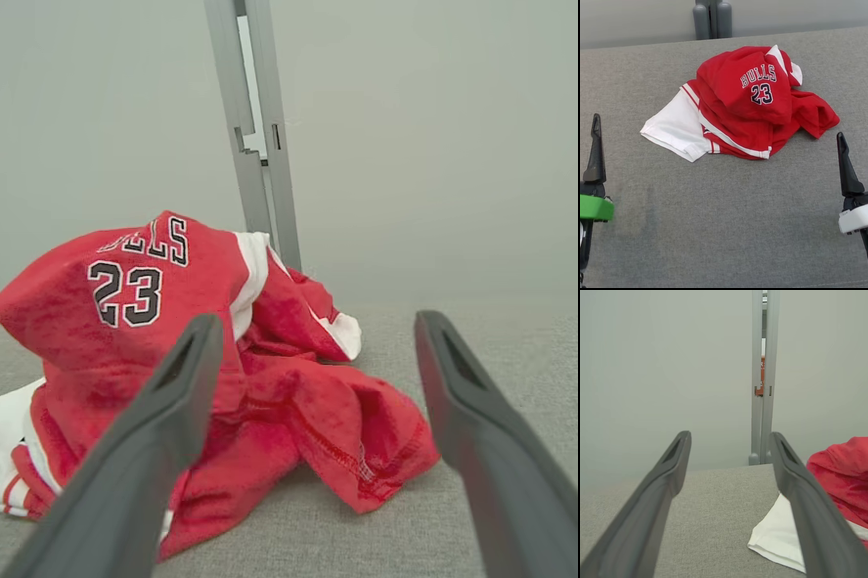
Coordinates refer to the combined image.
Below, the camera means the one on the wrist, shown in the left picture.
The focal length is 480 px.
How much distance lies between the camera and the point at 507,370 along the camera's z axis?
325mm

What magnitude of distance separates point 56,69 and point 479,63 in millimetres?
575

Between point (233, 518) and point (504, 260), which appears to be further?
point (504, 260)

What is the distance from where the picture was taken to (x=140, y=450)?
0.074 metres

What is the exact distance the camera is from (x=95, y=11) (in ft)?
2.101

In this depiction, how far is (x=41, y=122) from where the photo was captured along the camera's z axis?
2.361 ft

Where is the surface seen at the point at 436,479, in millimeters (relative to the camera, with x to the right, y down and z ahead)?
(77, 99, 248)

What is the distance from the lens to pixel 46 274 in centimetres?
23.1

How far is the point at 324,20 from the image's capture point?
1.964ft

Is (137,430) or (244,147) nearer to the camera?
(137,430)

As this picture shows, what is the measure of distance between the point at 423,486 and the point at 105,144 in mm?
663

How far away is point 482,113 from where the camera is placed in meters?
0.611

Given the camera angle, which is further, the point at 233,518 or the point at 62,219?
the point at 62,219

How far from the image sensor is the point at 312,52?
61.8 cm

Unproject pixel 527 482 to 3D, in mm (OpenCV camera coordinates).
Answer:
(33, 27, 65)

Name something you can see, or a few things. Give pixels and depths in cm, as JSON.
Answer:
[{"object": "garment", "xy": [135, 347], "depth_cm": 22.3}]

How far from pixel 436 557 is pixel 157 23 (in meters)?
0.675

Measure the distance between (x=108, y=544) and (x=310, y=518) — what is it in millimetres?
197
